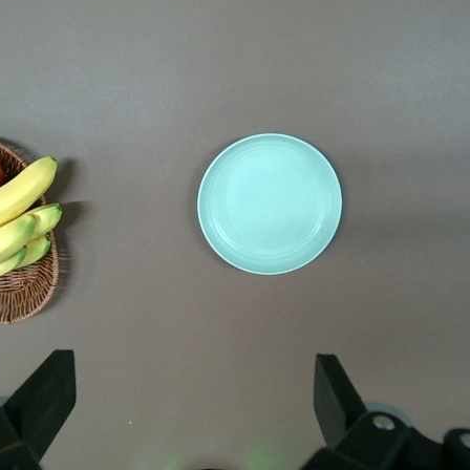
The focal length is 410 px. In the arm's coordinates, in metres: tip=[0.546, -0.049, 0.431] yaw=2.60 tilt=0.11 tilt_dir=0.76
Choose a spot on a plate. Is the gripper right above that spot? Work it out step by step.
Plate: at (271, 192)
Where the gripper would land: (222, 210)
Gap right in the image ≈ 0.069 m
Gap up in the image ≈ 0.024 m
Image right, in the arm's axes = (cos(yaw), sin(yaw)) = (cos(2.60), sin(2.60)) = (-0.857, 0.516)
Image up, in the arm's axes = (-sin(yaw), cos(yaw)) = (-0.516, -0.857)
Move = gap right × image right + gap up × image up = 0.069 × (-0.857, 0.516) + 0.024 × (-0.516, -0.857) = (-0.072, 0.015) m
Goal = tip + move = (0.546, -0.049) + (-0.072, 0.015) = (0.474, -0.034) m
Length of the move = √((-0.072)² + 0.015²) = 0.074 m
Lined up (within 0.02 m)? 0.074 ≥ 0.02, so no
